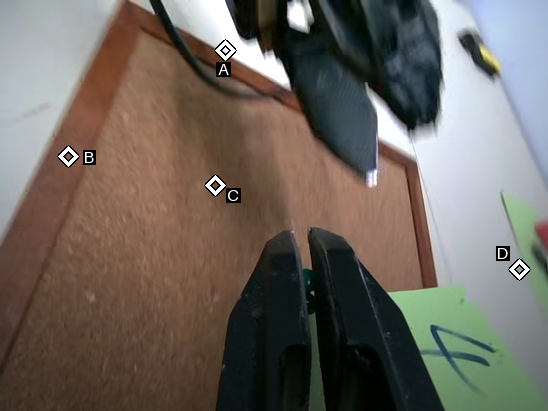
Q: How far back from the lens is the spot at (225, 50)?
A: It's about 25.8 cm away.
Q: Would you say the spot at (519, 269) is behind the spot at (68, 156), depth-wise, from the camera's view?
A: Yes.
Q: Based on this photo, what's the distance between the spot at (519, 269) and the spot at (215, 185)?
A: Close to 40.7 cm.
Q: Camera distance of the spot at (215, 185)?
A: 20.1 cm.
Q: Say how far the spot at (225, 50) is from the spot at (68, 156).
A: It comes to 15.0 cm.
